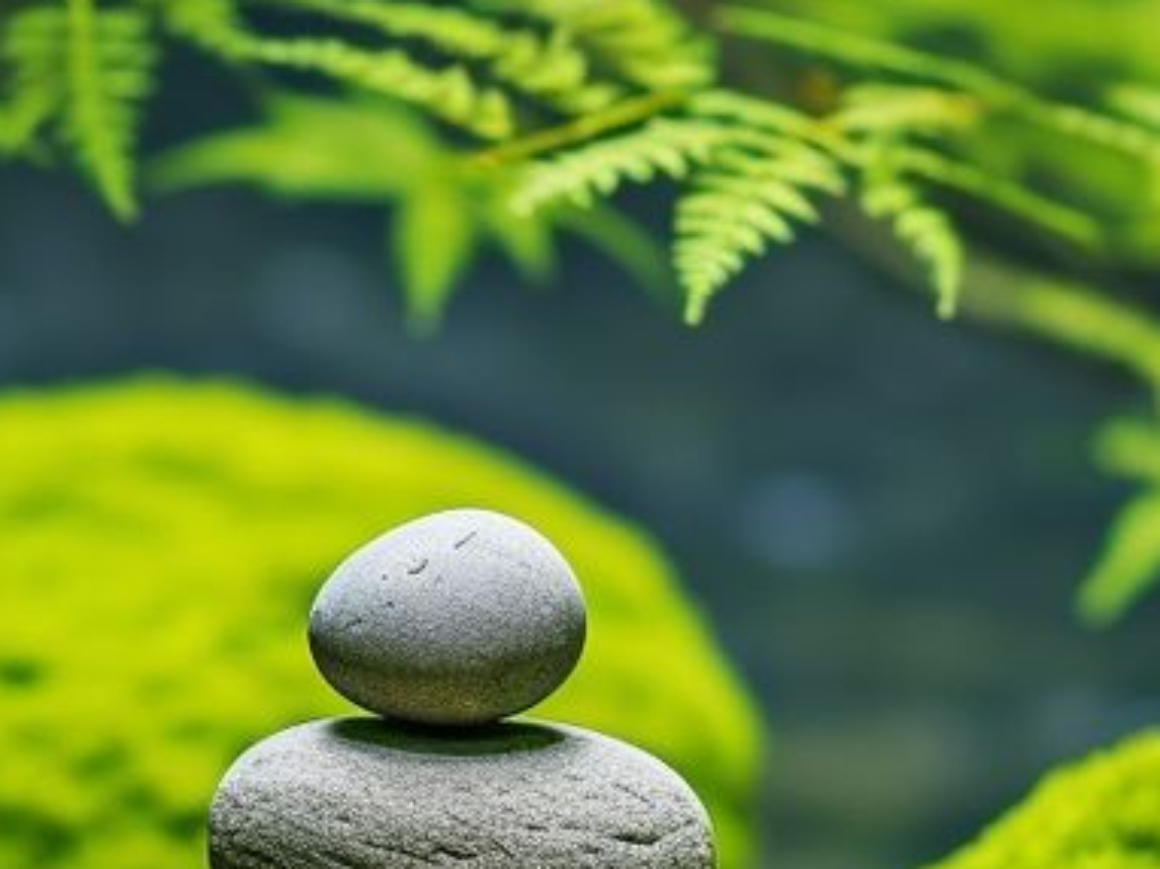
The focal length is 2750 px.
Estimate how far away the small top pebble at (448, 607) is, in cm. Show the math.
Opposite edges: (309, 619), (586, 619)
Actual span ≈ 24.6 cm
Span in the image = 586 - 309 = 277 px
Depth = focal length × actual span / span in the image = 2750 × 24.6 / 277 = 244.2 cm
